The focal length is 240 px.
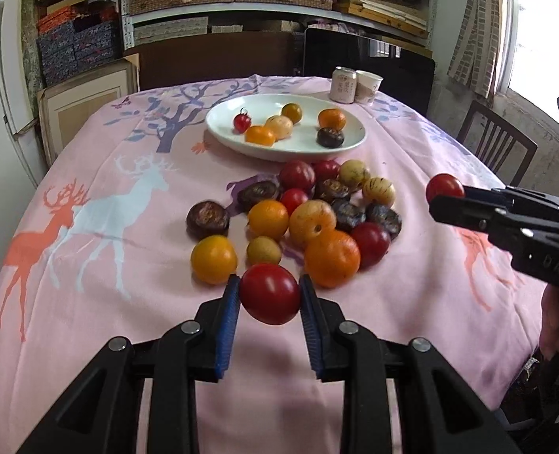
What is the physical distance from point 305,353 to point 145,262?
0.154 metres

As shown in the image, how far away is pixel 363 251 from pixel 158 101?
0.559m

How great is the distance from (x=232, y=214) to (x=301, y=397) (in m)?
0.184

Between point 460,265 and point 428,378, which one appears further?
point 460,265

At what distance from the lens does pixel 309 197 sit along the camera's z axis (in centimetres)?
27.2

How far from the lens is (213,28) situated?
0.920m

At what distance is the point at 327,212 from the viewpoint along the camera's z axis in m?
0.212

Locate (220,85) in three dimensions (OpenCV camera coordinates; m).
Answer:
(-0.158, -0.387, 0.570)

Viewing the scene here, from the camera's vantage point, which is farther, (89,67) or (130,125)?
(89,67)

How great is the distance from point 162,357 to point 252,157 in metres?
0.295

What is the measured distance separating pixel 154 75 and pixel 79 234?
3.756ft

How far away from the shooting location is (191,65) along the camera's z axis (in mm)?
976

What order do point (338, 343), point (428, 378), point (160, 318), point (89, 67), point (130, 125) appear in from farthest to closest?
point (89, 67) → point (130, 125) → point (160, 318) → point (338, 343) → point (428, 378)

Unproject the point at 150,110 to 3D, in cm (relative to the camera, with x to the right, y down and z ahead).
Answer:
(-28.8, -26.3, 44.8)

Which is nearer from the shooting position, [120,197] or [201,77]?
[120,197]

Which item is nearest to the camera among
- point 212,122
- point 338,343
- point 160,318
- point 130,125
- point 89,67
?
point 338,343

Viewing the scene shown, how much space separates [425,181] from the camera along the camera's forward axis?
12.90 inches

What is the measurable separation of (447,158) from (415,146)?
7.8 centimetres

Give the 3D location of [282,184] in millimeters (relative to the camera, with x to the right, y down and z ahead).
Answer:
(4, -46, 262)

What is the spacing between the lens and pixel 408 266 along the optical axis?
21.6 cm

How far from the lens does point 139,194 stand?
252mm

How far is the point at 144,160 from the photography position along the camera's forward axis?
30.2 centimetres

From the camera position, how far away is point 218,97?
0.510 meters
